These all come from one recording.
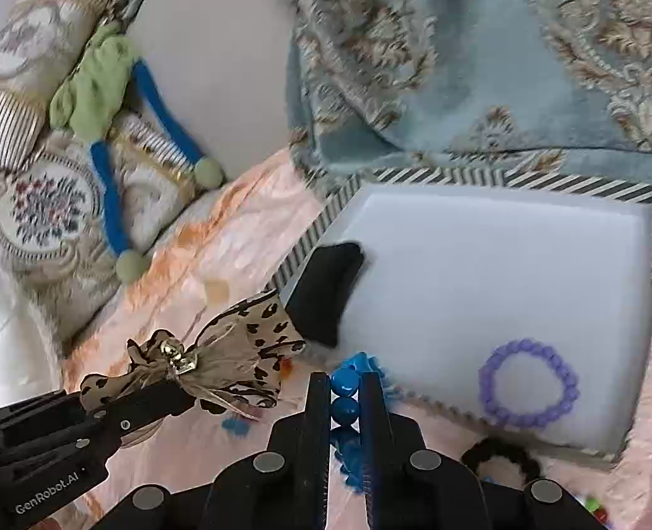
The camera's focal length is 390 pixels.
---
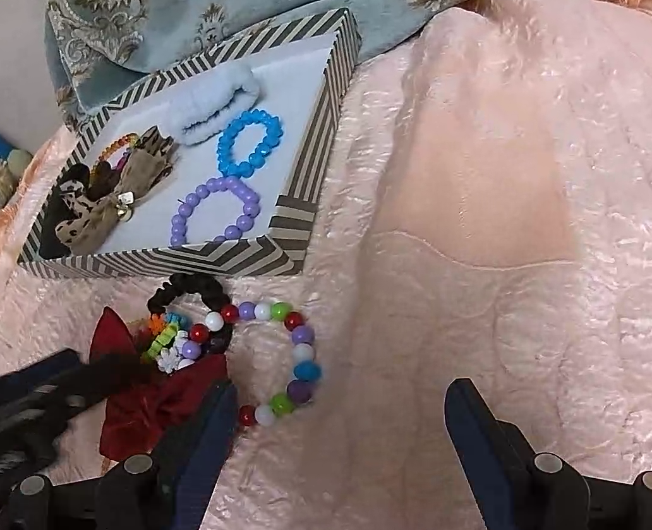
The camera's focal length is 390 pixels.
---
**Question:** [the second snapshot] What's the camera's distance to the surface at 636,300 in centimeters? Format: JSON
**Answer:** {"result_cm": 12.1}

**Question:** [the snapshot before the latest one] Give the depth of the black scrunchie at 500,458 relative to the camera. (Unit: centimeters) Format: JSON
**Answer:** {"result_cm": 20.0}

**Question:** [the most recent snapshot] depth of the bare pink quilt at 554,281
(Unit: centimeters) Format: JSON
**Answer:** {"result_cm": 13.9}

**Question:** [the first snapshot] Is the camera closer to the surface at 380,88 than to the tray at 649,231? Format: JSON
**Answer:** {"result": false}

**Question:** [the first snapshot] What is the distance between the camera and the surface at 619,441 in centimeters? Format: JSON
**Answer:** {"result_cm": 15.3}

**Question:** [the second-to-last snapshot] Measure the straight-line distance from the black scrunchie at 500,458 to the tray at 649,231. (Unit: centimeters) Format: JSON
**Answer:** {"result_cm": 21.8}

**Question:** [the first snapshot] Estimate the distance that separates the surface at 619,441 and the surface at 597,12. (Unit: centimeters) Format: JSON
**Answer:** {"result_cm": 35.9}

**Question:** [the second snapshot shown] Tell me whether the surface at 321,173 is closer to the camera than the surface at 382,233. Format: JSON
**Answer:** {"result": false}

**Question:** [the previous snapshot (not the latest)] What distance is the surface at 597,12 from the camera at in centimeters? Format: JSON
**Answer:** {"result_cm": 24.1}

